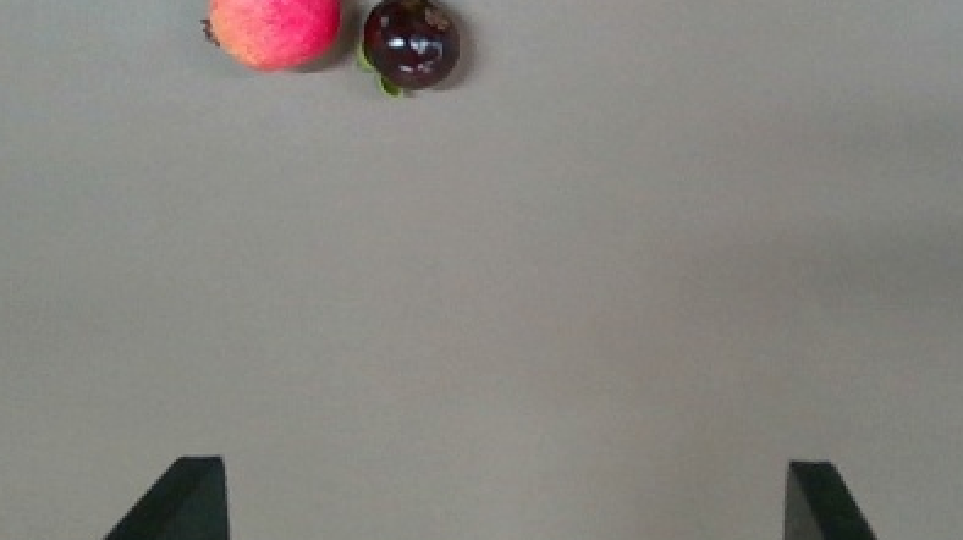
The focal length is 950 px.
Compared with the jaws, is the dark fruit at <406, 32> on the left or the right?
Left.
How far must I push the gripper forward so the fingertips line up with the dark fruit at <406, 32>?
42.7cm.
